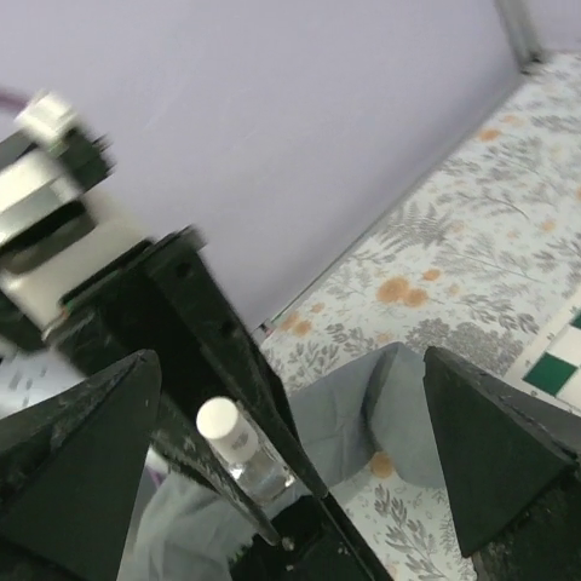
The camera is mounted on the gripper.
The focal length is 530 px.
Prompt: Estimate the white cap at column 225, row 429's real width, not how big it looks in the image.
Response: 0.015 m

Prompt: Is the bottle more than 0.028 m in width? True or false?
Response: false

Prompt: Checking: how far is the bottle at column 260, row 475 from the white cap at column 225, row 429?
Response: 0.036 m

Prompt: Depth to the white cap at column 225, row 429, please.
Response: 0.186 m

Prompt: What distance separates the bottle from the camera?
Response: 0.210 m

